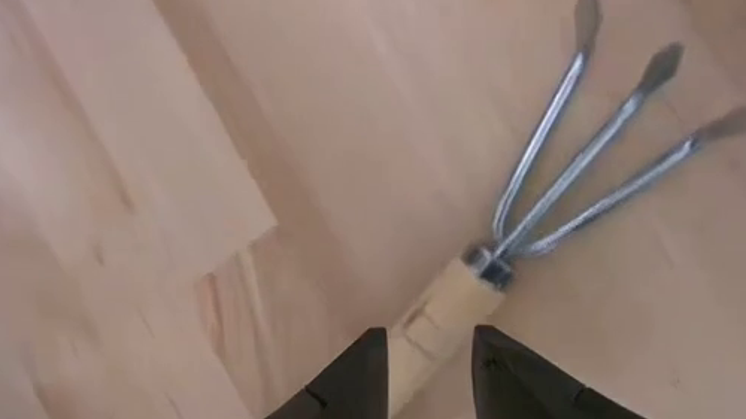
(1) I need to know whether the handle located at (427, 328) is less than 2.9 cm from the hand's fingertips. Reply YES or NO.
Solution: YES
